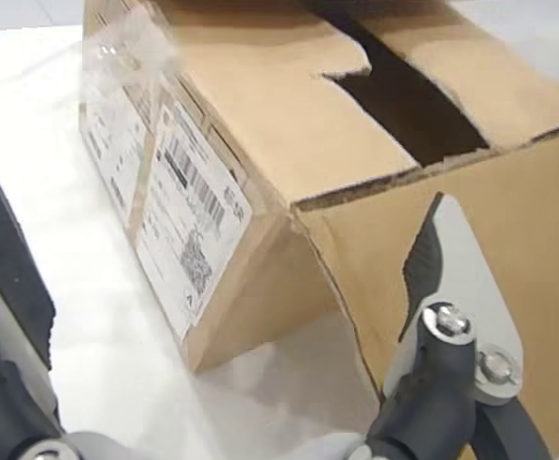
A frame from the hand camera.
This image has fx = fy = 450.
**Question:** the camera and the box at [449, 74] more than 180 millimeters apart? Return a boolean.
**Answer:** true

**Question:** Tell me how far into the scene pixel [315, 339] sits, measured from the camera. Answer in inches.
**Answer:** 13.1 inches

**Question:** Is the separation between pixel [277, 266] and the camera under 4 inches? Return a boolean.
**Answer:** false

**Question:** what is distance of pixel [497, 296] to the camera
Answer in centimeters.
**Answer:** 10.5 centimeters

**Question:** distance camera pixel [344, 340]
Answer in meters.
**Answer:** 0.340 meters

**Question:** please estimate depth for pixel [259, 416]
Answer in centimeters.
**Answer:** 28.7 centimeters

